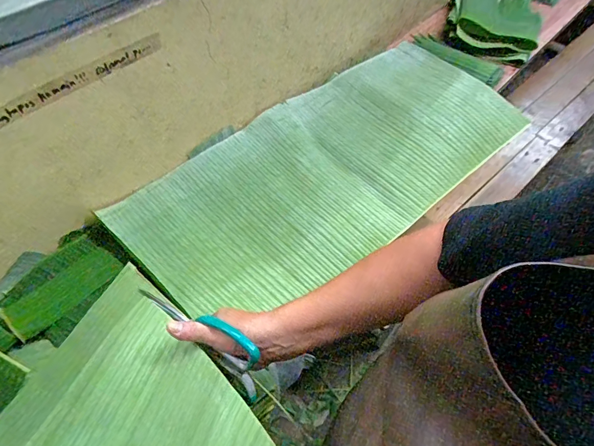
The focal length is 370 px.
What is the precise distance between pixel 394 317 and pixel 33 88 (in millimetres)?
495

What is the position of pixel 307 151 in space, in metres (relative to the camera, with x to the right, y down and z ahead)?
(0.022, -0.148, 0.765)

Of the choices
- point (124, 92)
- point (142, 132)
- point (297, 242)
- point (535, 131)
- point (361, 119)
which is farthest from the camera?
point (535, 131)

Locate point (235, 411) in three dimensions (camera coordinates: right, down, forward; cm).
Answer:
(-6.1, 18.7, 36.9)

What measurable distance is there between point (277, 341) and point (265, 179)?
0.38 metres

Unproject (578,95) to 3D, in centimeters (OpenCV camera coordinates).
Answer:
(116.0, -52.3, 153.2)

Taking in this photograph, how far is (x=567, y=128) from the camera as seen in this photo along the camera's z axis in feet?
4.34

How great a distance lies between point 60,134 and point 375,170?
54.7 centimetres

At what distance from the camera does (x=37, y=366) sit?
0.50m

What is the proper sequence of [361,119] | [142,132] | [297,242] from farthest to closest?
[361,119]
[297,242]
[142,132]

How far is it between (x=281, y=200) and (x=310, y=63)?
1.083 feet

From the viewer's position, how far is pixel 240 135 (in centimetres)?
76.5

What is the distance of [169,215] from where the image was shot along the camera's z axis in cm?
64.9

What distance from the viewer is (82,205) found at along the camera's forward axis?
23.38 inches

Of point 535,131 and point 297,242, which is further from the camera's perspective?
point 535,131

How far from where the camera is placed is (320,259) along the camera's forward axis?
2.156 ft

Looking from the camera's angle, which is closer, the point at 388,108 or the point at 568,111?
the point at 388,108

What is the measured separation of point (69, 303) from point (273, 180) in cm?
39.0

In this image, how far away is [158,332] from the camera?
0.48 metres

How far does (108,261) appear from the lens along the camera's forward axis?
1.940ft

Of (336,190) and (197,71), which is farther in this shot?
(336,190)

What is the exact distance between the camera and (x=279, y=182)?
718mm

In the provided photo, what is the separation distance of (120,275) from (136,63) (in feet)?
0.99
